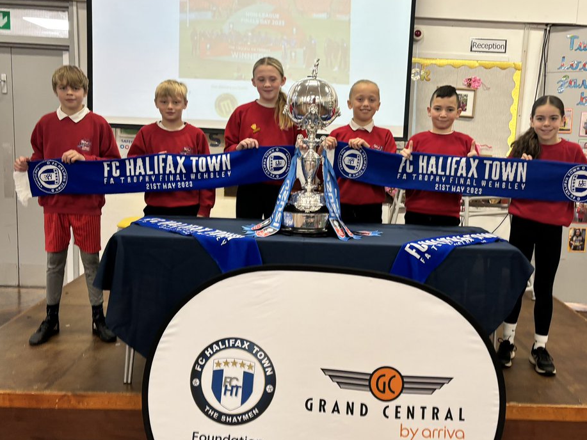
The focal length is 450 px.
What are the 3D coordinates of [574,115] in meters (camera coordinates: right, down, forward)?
(2.28, -0.85, 3.43)

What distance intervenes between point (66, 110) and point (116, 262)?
954 millimetres

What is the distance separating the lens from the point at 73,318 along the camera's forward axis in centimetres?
251

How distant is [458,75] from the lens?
3519mm

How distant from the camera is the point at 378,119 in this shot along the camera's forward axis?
3.59 meters

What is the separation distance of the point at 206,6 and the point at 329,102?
7.68ft

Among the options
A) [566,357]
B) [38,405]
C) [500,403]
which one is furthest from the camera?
[566,357]

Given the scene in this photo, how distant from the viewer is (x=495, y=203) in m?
3.63

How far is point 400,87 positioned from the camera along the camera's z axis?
3529mm

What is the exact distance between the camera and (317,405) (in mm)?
1312

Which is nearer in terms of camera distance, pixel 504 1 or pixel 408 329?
pixel 408 329

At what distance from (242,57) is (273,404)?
2919 mm

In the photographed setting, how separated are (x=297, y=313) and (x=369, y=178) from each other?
94 centimetres

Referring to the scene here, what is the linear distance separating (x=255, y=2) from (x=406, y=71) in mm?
1313

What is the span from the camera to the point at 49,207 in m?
2.15

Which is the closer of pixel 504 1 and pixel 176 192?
pixel 176 192

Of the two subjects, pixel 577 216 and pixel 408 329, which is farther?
pixel 577 216

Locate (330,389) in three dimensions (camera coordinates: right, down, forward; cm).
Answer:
(11, 49, 131)

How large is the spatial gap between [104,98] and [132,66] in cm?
34

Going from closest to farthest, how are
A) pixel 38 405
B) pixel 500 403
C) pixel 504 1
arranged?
pixel 500 403, pixel 38 405, pixel 504 1

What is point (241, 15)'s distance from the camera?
349 centimetres

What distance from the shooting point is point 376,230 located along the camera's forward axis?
176cm

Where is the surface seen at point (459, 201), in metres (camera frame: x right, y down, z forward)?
(0.80, -0.09, 2.09)
